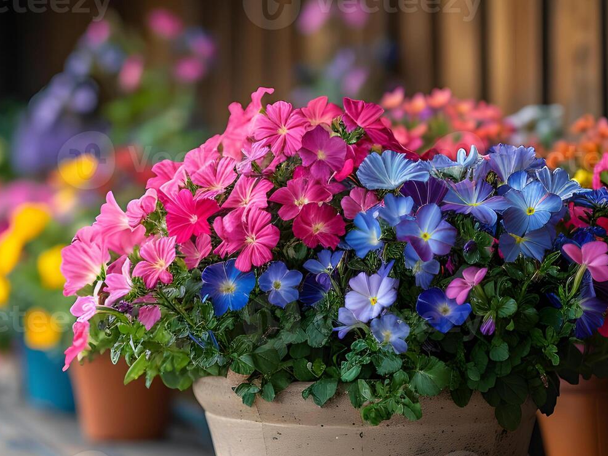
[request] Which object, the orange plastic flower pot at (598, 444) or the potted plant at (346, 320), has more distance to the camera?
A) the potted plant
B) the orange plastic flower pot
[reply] B) the orange plastic flower pot
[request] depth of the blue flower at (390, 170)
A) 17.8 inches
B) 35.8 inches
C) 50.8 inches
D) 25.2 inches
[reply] C) 50.8 inches
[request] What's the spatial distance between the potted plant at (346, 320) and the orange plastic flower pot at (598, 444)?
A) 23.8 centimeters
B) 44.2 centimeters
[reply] B) 44.2 centimeters
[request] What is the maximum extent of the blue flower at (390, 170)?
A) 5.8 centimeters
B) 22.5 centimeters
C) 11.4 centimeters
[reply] A) 5.8 centimeters
